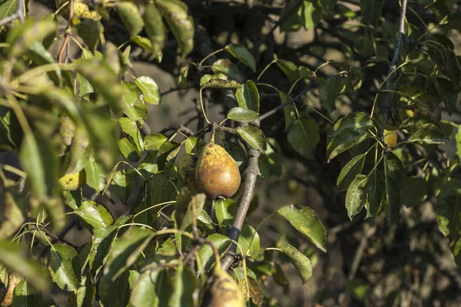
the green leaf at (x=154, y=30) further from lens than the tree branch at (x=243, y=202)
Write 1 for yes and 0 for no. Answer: 0
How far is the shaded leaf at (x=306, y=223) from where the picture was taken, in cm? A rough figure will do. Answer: 82 cm.
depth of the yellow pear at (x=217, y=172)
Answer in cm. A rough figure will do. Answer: 77 cm.
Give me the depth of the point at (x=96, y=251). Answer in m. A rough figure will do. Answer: 0.78 m.
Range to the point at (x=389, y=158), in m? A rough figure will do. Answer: 0.85 m.
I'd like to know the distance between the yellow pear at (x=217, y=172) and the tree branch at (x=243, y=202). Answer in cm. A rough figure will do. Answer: 4 cm.
